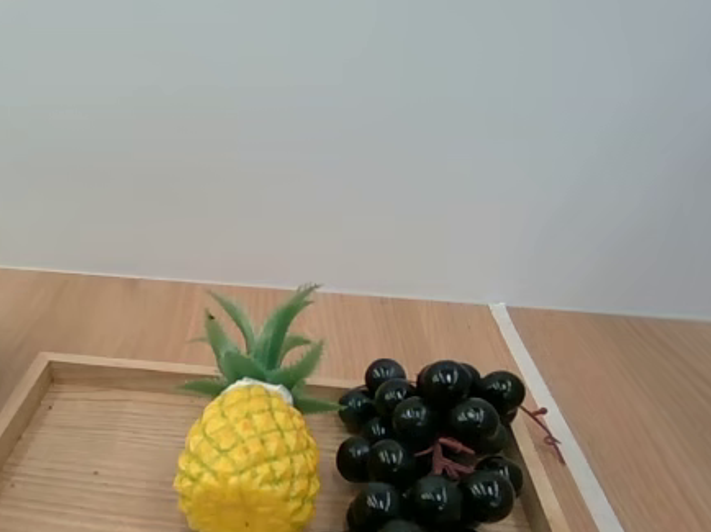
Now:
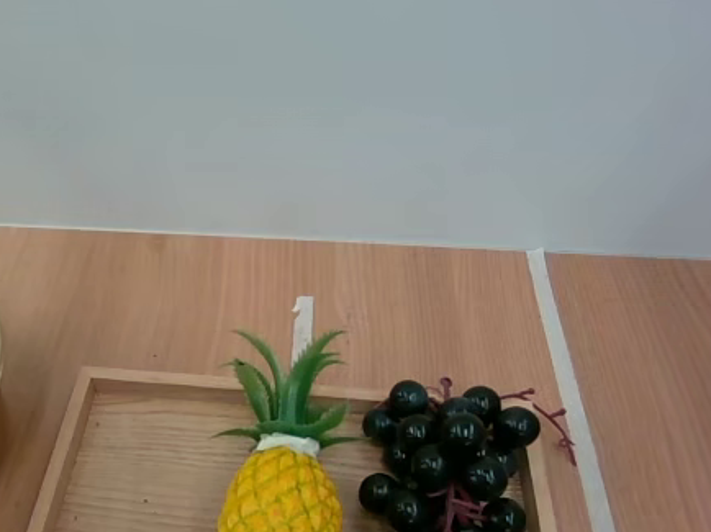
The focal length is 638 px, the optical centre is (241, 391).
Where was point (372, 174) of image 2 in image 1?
[340, 217]
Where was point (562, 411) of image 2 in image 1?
[543, 411]
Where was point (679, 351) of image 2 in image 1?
[648, 380]
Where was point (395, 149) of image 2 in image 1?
[361, 192]
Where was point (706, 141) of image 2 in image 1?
[639, 192]
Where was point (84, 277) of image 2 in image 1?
[53, 304]
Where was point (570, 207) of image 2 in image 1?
[526, 257]
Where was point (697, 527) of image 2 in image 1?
[704, 520]
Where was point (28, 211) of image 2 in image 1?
[5, 251]
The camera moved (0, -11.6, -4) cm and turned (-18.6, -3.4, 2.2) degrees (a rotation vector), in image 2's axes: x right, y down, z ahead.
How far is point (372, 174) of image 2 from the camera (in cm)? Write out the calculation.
Match in image 1: (340, 217)
Lens distortion: small
With the camera's turn undone = (340, 217) rotated by (18.6, 3.4, -2.2) degrees = (387, -46)
Shift in y = -46 - 174 = -220 px
Pixels from centre = -46 - 391 = -437 px
Depth = (focal length * move down - pixels from centre * move ahead) / shift = (638 * (-11.6) - (-437) * (-4)) / (-220) = (-7400.8 - 1748) / (-220) = -9148.8 / (-220) = 41.6 cm
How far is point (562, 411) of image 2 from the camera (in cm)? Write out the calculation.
Match in image 1: (543, 411)
Lens distortion: small
With the camera's turn undone = (543, 411) rotated by (18.6, 3.4, -2.2) degrees = (603, 182)
Shift in y = 182 - 411 = -229 px
Pixels from centre = 182 - 391 = -209 px
Depth = (focal length * move down - pixels from centre * move ahead) / shift = (638 * (-11.6) - (-209) * (-4)) / (-229) = (-7400.8 - 836) / (-229) = -8236.8 / (-229) = 36.0 cm
